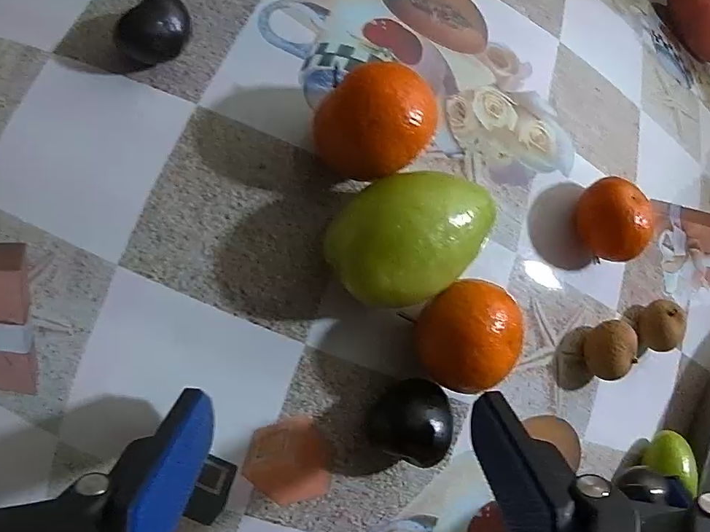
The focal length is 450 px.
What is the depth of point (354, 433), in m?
0.15
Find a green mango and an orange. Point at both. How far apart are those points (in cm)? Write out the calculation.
Green mango: at (413, 231), depth ~ 12.0 cm
Orange: at (373, 125), depth ~ 12.2 cm
Gap in the image plane ~ 3.2 cm
Depth gap = 12.2 - 12.0 = 0.2 cm
Total distance = sqrt(gap in the image plane**2 + depth gap**2) = sqrt(3.2**2 + 0.2**2) = 3.2 cm
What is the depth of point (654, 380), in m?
0.19
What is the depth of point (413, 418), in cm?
13.3
